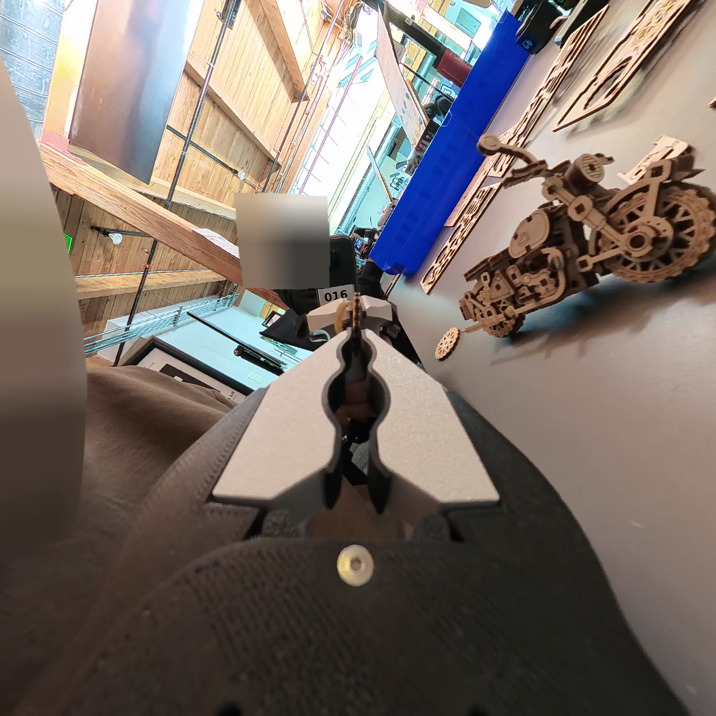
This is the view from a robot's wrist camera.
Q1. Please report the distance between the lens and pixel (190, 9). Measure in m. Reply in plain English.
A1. The depth of pixel (190, 9) is 1.82 m.

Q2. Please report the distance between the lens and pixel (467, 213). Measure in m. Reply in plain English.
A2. The depth of pixel (467, 213) is 0.47 m.

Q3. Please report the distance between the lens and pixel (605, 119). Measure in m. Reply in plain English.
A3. The depth of pixel (605, 119) is 0.23 m.

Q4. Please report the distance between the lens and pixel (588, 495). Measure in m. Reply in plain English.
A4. The depth of pixel (588, 495) is 0.10 m.

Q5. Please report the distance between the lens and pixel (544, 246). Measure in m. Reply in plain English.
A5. The depth of pixel (544, 246) is 0.15 m.

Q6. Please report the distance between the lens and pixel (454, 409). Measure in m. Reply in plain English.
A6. The depth of pixel (454, 409) is 0.09 m.

